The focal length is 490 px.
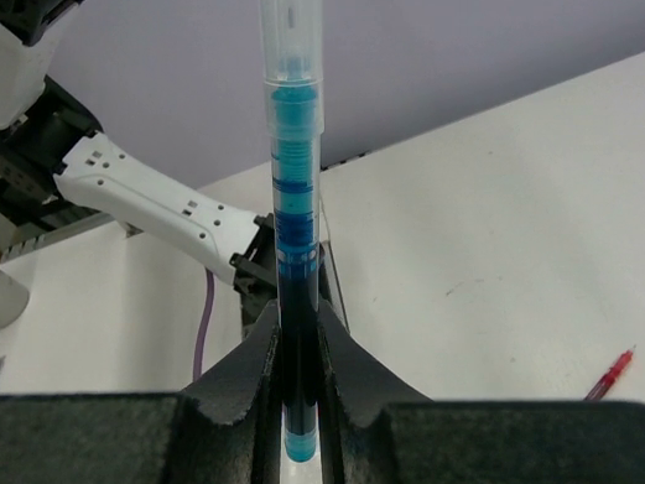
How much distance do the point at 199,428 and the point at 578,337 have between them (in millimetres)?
491

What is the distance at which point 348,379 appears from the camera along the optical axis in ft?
0.292

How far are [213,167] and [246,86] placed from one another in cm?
14.7

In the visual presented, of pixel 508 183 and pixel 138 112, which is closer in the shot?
pixel 508 183

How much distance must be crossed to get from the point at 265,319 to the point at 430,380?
0.387 meters

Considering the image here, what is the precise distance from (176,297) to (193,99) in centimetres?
27.0

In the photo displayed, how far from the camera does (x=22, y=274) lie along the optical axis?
0.795 meters

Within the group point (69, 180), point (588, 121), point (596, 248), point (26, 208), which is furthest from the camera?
point (26, 208)

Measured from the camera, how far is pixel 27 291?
753mm

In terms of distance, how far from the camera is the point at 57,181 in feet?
1.366

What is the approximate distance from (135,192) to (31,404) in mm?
428

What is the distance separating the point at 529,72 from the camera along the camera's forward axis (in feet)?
2.308

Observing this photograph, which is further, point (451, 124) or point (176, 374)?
point (451, 124)

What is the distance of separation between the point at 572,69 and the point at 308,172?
754 millimetres

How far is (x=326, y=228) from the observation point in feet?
2.114

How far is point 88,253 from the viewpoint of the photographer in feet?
2.528

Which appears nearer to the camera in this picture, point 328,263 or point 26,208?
point 328,263

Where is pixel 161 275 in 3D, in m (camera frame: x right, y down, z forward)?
(-0.228, 0.047, 0.682)

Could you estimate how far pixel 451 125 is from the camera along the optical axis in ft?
2.266

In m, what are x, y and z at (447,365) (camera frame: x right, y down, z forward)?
(0.122, 0.122, 0.482)

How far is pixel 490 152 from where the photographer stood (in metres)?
0.634

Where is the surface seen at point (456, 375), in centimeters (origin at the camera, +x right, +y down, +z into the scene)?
(12.9, 12.9, 47.3)

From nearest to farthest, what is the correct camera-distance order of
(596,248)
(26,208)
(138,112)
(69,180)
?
(69,180) → (596,248) → (138,112) → (26,208)
